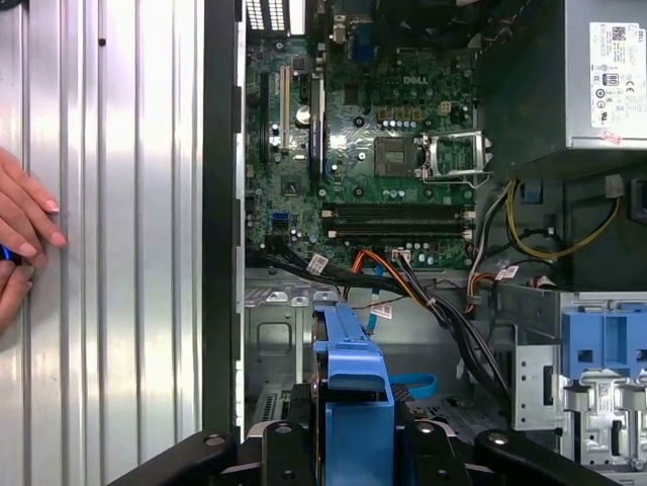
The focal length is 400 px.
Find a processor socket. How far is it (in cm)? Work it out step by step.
Position in the image: (409, 156)
Opposite edges: (374, 156), (416, 156)
Apparent size = 416 - 374 = 42 px
True size: about 4.4 cm
Distance from the camera = focal length * true size / apparent size = 400 * 4.4 / 42 = 41.9 cm
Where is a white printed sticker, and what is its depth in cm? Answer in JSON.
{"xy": [616, 63], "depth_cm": 29.2}
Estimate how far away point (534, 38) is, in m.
0.33
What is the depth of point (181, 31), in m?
0.44
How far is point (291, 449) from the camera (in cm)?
10.1
